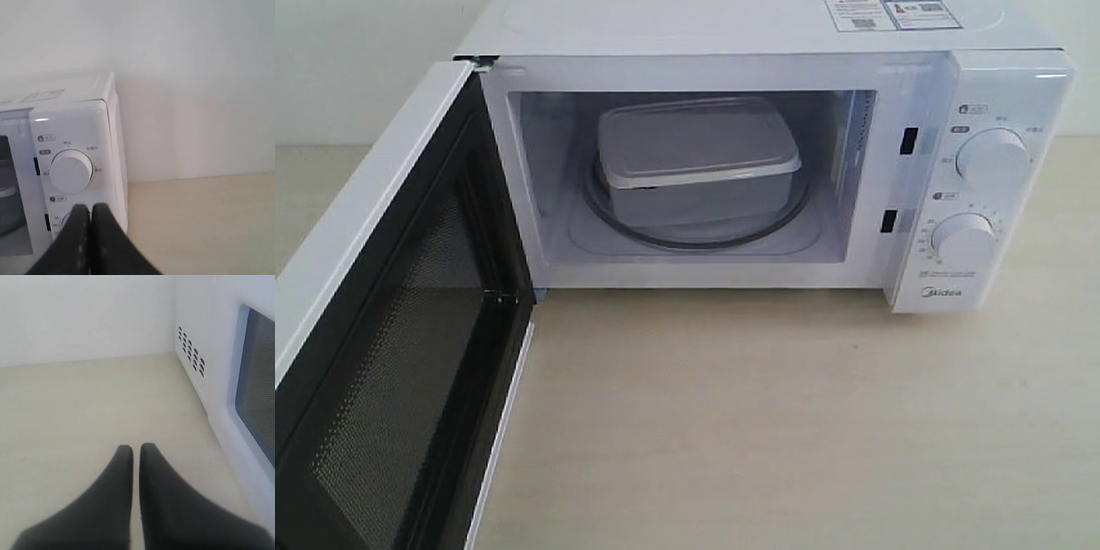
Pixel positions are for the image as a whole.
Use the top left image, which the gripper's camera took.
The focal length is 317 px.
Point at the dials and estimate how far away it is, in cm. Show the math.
Location: (71, 170)
Edges: (64, 193), (77, 151)
Size in the image = sqrt((77 - 64)^2 + (193 - 151)^2) = 44 px
True size: about 4.9 cm
Distance from the camera = focal length * true size / size in the image = 317 * 4.9 / 44 = 35.3 cm
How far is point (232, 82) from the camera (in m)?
0.622
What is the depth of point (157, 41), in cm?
61.1
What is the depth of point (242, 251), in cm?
46.6
